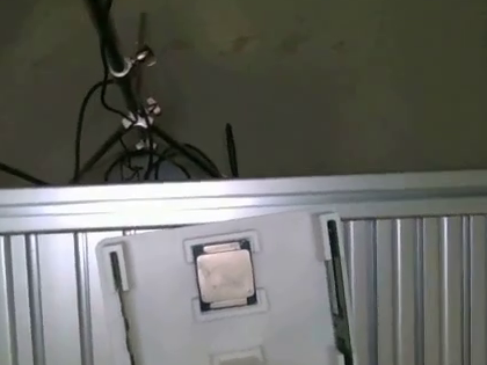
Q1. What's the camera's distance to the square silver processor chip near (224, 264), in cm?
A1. 35.3

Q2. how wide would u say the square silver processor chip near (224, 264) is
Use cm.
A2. 4.4

